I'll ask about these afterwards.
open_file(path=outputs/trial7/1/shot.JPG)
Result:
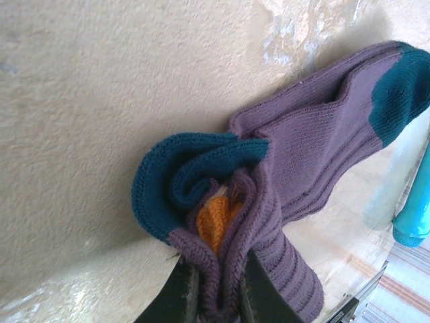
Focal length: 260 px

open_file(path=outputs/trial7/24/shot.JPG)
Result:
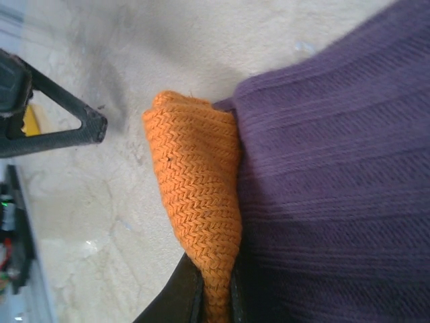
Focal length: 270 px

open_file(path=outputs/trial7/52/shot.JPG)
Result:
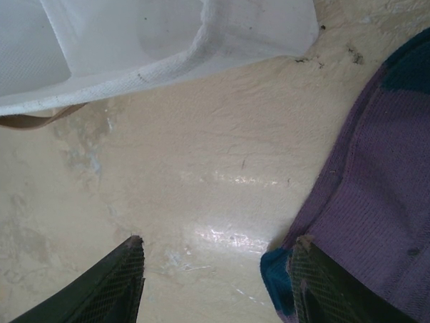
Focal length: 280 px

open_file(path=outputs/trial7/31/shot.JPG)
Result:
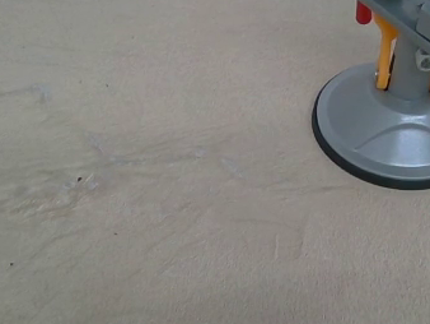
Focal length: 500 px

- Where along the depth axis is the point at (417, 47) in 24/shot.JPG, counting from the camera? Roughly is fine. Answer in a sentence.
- As far as I can tell, the point at (417, 47) in 24/shot.JPG is 7 cm from the camera.
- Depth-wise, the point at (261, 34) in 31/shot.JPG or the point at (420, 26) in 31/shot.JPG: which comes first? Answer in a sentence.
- Measured from the camera, the closer of the point at (261, 34) in 31/shot.JPG and the point at (420, 26) in 31/shot.JPG is the point at (420, 26) in 31/shot.JPG.
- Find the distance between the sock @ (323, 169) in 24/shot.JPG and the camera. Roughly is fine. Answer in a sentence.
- Measured from the camera, the sock @ (323, 169) in 24/shot.JPG is 8 cm away.
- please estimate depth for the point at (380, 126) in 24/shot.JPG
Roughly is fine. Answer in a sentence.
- The camera sees the point at (380, 126) in 24/shot.JPG at a depth of 7 cm.
